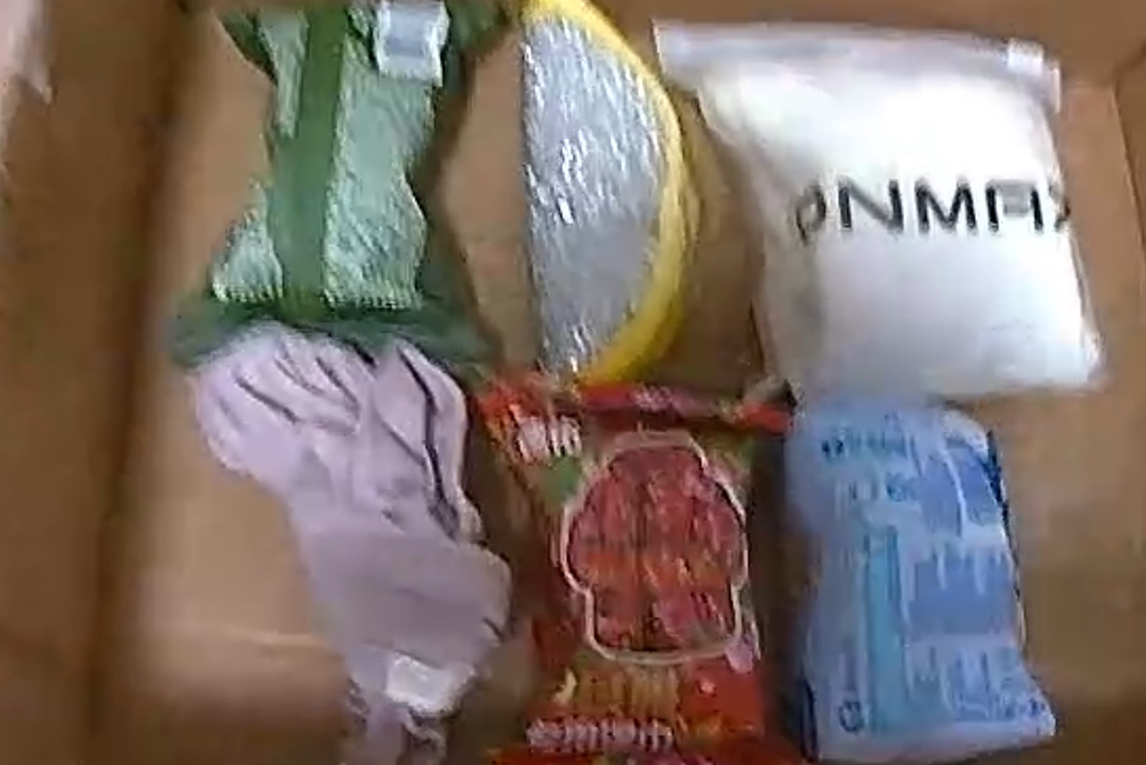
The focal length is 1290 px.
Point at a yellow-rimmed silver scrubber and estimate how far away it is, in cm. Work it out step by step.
Position in the image: (593, 197)
Endpoints: (521, 163), (685, 152)
Span in the image = √((685 − 521)² + (163 − 152)²) = 164 px
True span ≈ 4.7 cm
Depth = focal length × true span ÷ span in the image = 1290 × 4.7 ÷ 164 = 37.0 cm
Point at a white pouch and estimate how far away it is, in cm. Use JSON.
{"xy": [919, 218], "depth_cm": 31.9}
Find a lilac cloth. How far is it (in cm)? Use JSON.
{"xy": [382, 513], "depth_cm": 31.6}
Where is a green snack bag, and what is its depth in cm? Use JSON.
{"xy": [340, 186], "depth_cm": 33.8}
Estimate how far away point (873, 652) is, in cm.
30.7
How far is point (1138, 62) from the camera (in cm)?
37.3
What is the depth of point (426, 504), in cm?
32.1
